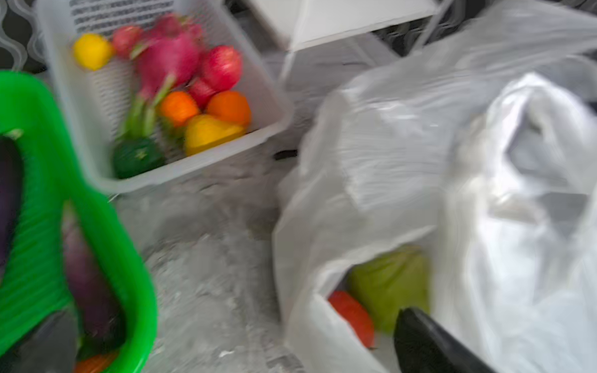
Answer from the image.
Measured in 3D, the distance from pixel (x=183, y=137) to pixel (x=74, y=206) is 160 mm.
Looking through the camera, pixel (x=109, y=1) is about 461 mm away.
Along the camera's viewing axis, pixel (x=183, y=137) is 451 mm out.
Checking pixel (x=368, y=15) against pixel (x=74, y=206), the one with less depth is pixel (x=74, y=206).
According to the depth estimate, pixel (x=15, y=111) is 362 mm from the camera.
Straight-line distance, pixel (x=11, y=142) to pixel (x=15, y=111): 38 mm.
